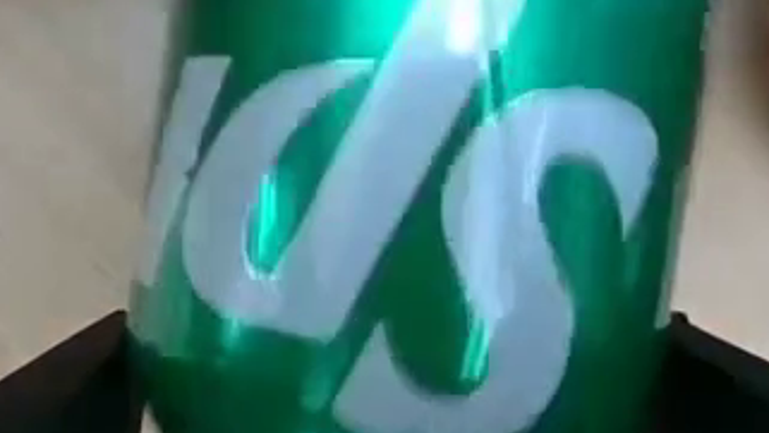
(1) Tell me whether the hand should shift up or down, as the wrist camera sees it, to point at the green can seen at (425, 142). Reply in plain English.
Solution: Camera frame says up.
